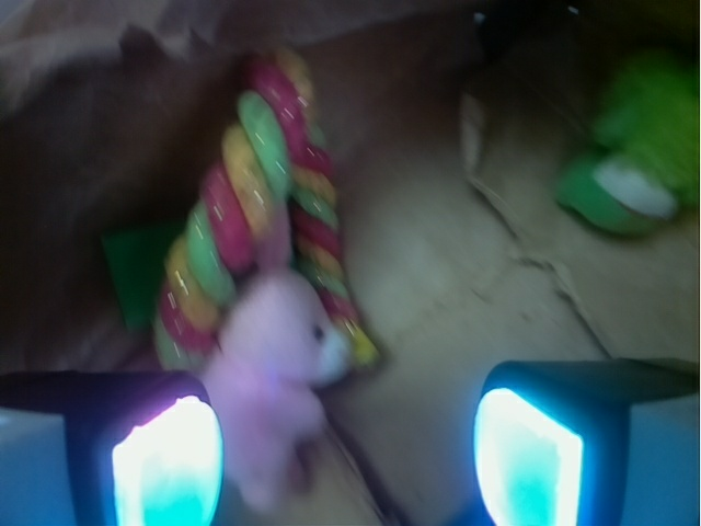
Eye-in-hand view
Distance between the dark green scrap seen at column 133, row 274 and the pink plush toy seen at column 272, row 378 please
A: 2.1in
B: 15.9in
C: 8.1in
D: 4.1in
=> A
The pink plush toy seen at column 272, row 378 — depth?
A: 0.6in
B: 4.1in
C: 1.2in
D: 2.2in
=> B
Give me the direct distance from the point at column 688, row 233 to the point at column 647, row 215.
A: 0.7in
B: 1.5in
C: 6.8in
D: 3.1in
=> B
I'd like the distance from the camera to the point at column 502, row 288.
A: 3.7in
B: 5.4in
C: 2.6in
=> B
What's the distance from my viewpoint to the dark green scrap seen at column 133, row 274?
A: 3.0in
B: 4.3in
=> B
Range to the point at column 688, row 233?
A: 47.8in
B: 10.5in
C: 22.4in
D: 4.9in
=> D
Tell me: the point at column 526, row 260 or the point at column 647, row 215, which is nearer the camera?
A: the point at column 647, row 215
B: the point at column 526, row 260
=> A
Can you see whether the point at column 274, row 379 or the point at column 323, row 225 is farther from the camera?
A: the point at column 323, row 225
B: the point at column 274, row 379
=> A
